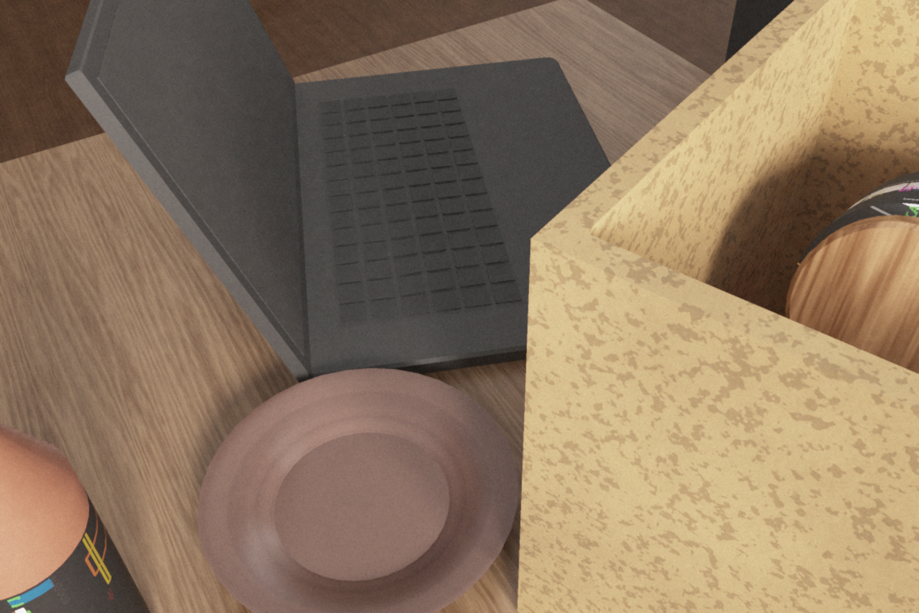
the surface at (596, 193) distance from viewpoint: 27 centimeters
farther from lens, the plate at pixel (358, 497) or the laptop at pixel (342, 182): the laptop
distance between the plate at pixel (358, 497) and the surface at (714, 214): 22 centimeters
